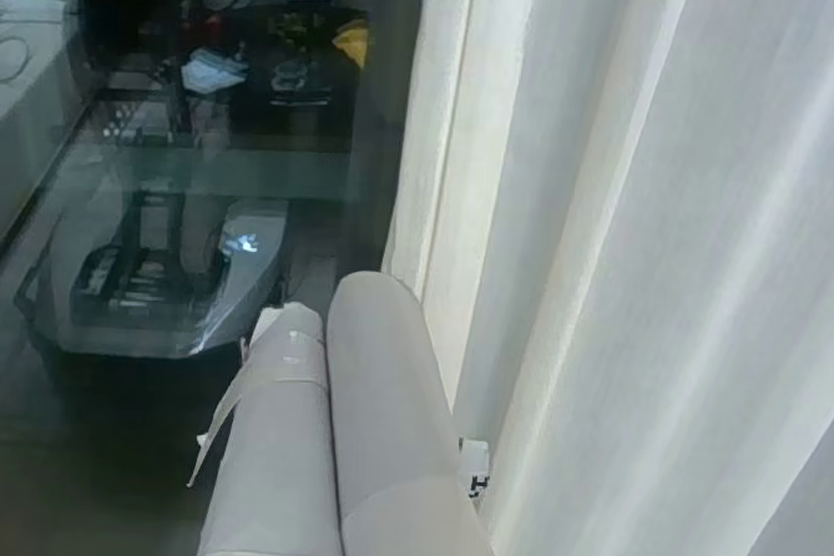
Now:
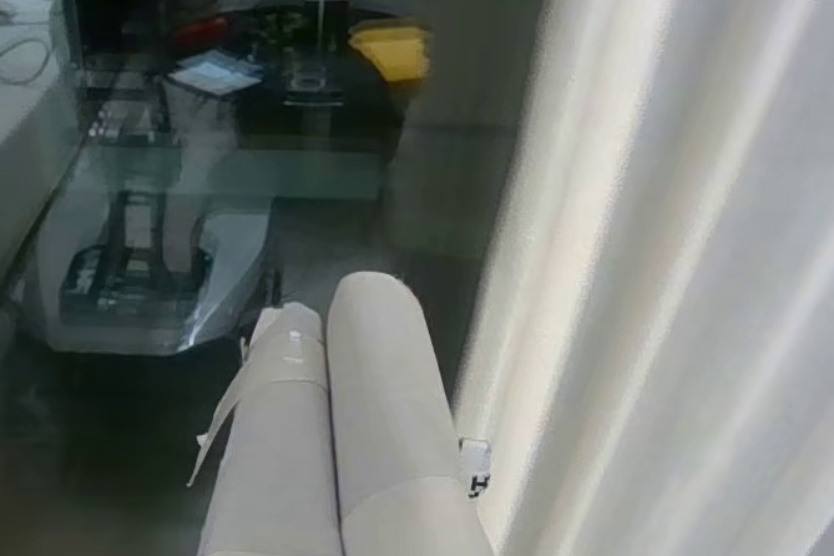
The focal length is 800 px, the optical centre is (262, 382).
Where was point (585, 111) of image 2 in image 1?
[455, 115]
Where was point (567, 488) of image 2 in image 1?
[488, 495]
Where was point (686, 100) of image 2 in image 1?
[578, 104]
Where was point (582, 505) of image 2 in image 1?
[503, 513]
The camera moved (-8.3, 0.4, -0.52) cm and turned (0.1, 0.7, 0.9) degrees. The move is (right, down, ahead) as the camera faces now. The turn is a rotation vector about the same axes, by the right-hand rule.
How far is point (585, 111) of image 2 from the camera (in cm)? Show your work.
In image 1: (455, 115)
Lens distortion: small
Without the rotation = (455, 115) rotated by (-0.1, -0.7, -0.9) degrees = (440, 114)
Parallax in x = 440 - 585 = -145 px
Pixels from centre = 440 - 262 = 178 px
Depth = (focal length * move right - pixels from centre * move ahead) / parallax = (800 * (-8.3) - 178 * (-0.52)) / (-145) = (-6640 - (-92.56)) / (-145) = -6547.44 / (-145) = 45.2 cm
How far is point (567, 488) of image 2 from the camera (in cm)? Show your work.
In image 1: (488, 495)
Lens distortion: small
Without the rotation = (488, 495) rotated by (-0.1, -0.7, -0.9) degrees = (479, 493)
Parallax in x = 479 - 567 = -88 px
Pixels from centre = 479 - 262 = 217 px
Depth = (focal length * move right - pixels from centre * move ahead) / parallax = (800 * (-8.3) - 217 * (-0.52)) / (-88) = (-6640 - (-112.84)) / (-88) = -6527.16 / (-88) = 74.2 cm
